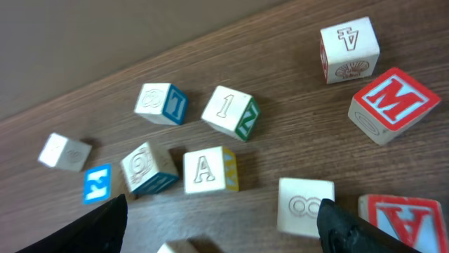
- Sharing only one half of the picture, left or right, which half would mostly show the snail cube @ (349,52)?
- Right
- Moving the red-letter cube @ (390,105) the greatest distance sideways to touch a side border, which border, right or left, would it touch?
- Left
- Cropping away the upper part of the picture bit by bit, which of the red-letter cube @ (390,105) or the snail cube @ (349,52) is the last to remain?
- The red-letter cube
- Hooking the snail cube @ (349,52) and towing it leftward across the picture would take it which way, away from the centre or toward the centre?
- Toward the centre
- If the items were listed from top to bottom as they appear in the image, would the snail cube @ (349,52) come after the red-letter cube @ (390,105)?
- No
